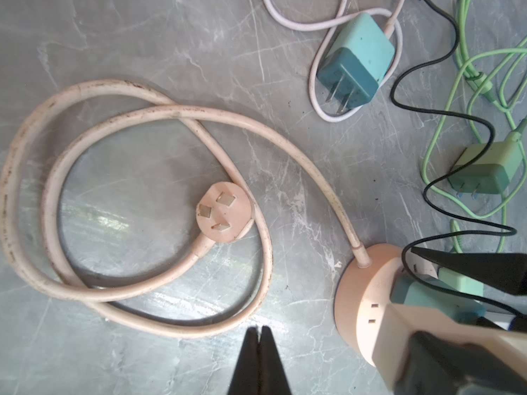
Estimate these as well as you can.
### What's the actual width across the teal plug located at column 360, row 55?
roughly 43 mm

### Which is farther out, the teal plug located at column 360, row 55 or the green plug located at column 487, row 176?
the green plug

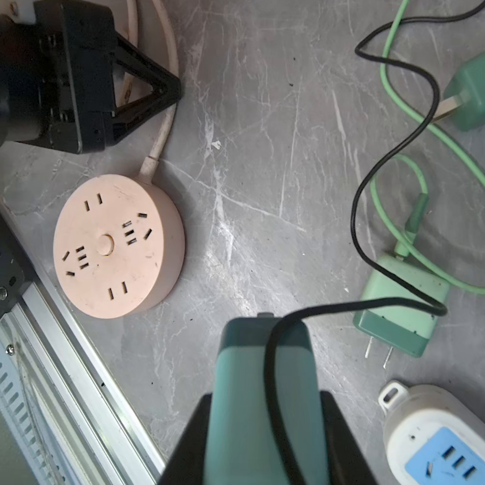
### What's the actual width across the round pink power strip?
roughly 107 mm

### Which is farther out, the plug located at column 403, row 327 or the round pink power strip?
the round pink power strip

